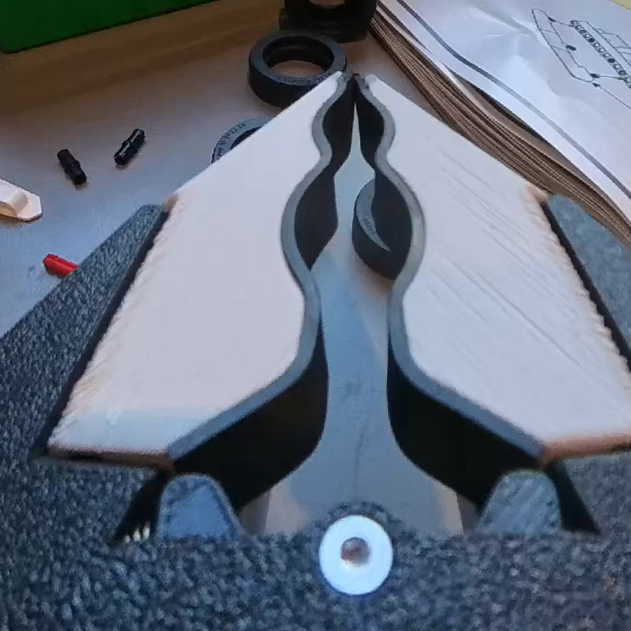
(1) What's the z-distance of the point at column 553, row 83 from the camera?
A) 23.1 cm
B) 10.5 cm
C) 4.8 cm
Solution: A)
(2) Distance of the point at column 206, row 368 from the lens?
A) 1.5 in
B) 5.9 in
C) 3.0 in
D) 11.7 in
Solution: C)
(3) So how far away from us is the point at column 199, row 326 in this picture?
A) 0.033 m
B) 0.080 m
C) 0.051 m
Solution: B)
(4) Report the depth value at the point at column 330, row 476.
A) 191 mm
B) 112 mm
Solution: A)
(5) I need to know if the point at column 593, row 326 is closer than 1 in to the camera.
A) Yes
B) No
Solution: B)
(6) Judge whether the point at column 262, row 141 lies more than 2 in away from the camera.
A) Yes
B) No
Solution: A)
